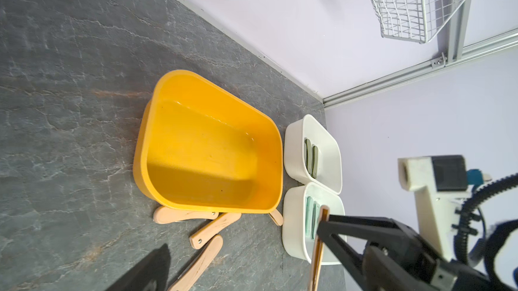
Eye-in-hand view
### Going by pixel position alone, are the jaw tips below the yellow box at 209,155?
yes

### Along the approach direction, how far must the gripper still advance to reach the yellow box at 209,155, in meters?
0.233 m

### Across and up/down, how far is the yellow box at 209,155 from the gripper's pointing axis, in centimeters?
left: 8.5 cm, down: 7.5 cm

